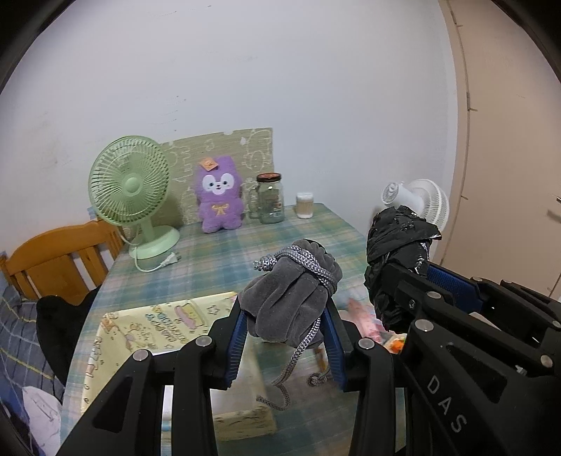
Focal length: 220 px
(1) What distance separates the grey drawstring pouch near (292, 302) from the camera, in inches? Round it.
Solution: 4 in
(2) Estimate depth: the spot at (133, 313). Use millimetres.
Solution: 217 mm
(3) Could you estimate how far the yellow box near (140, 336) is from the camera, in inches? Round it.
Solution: 9 in
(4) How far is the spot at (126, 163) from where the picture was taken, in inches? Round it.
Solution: 14 in
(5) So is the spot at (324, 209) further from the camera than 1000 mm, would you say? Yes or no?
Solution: No
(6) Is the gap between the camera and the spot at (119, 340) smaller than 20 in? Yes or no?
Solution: Yes
